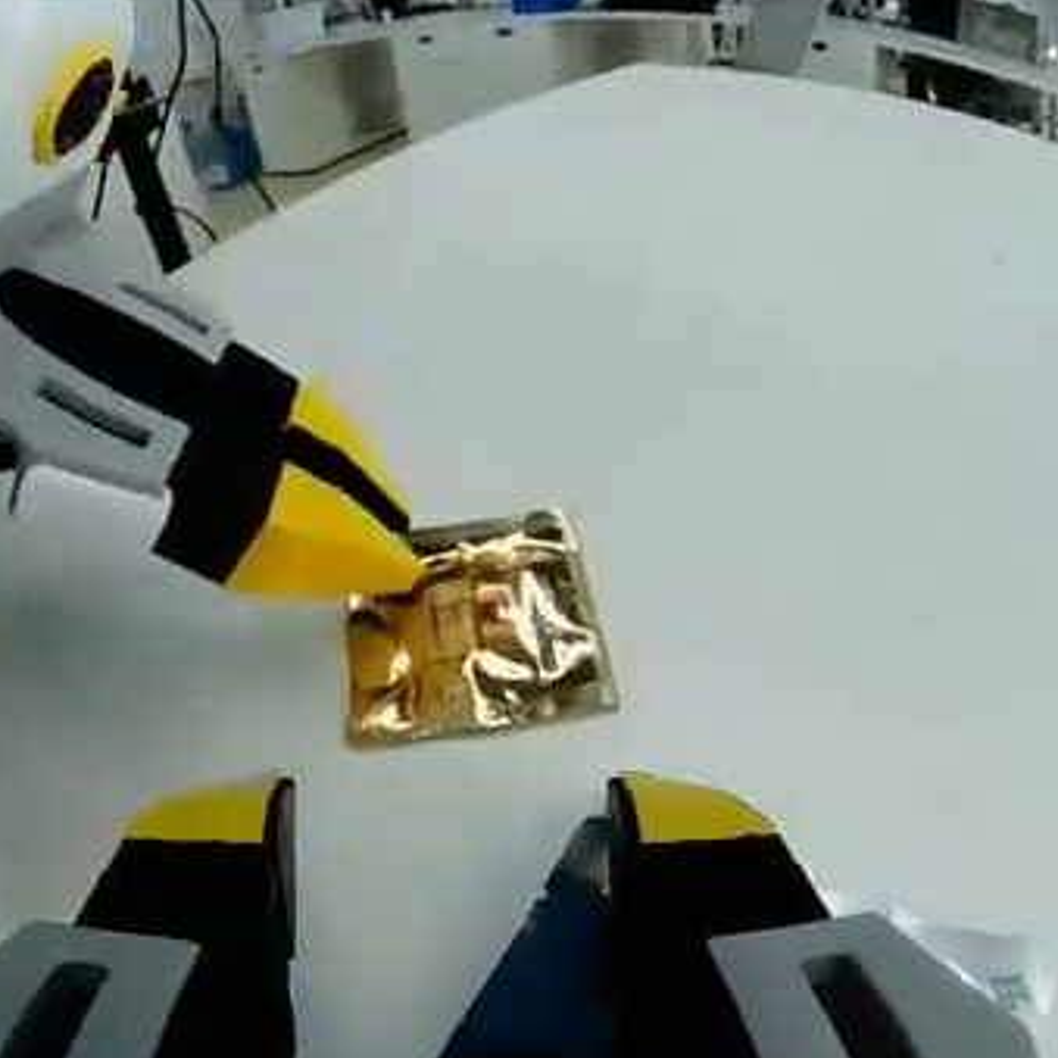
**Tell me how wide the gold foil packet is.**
63mm

